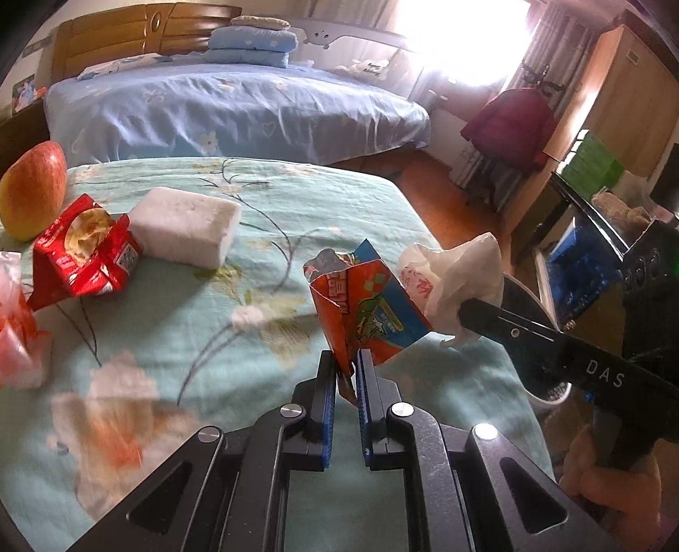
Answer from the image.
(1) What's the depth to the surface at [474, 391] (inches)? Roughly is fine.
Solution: 6 inches
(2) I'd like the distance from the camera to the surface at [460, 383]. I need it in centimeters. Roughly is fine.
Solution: 16 centimeters
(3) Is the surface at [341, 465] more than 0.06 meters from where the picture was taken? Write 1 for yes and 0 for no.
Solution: 1
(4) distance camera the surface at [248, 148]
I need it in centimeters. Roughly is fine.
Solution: 45 centimeters
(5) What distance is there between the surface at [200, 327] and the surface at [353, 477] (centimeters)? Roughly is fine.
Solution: 12 centimeters
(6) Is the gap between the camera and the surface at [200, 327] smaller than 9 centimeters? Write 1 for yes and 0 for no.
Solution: 0
